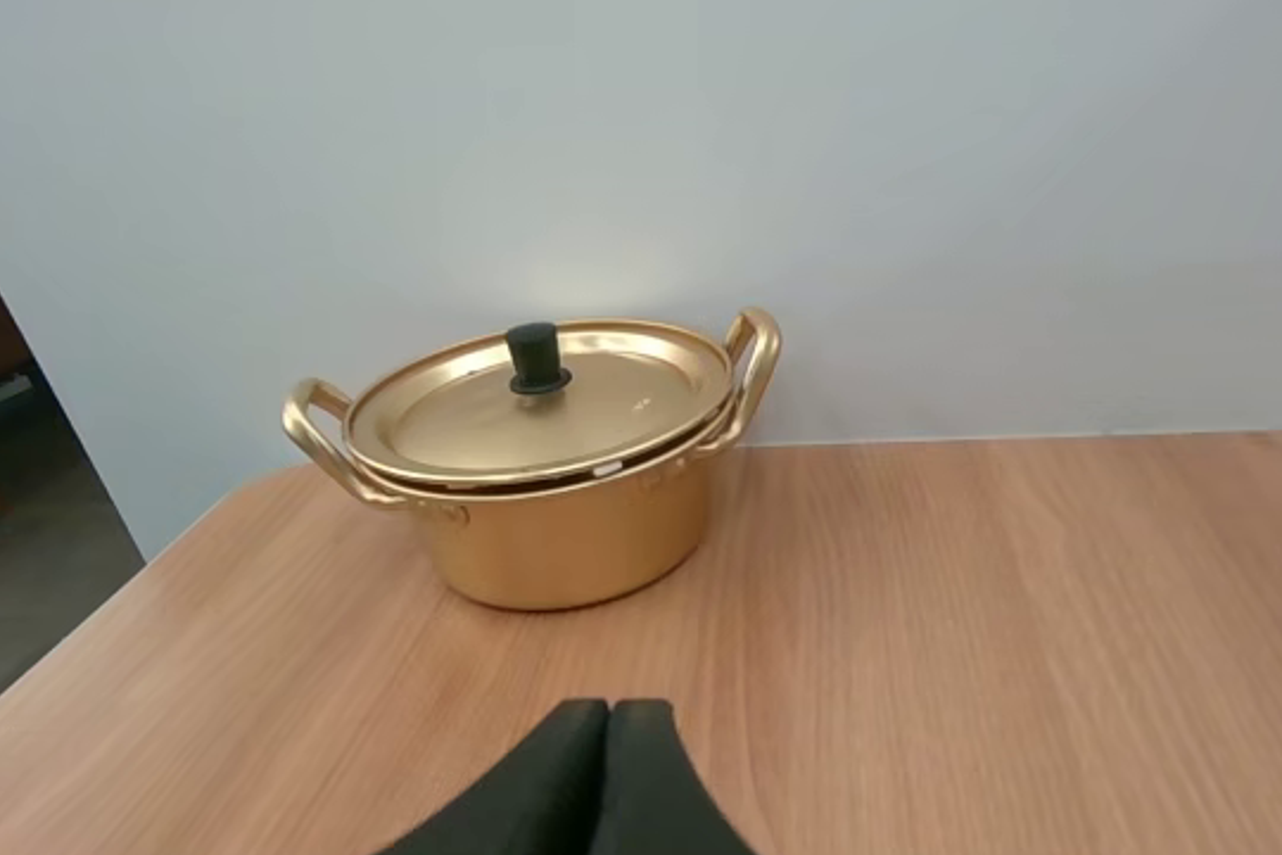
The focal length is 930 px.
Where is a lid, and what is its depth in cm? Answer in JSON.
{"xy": [537, 400], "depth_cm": 39.5}
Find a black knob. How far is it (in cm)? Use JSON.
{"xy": [532, 340], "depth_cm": 38.4}
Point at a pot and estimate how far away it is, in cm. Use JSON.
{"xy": [551, 483], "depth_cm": 33.9}
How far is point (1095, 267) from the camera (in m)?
0.433
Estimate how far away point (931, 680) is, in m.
0.327
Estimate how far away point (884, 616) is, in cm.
36.2
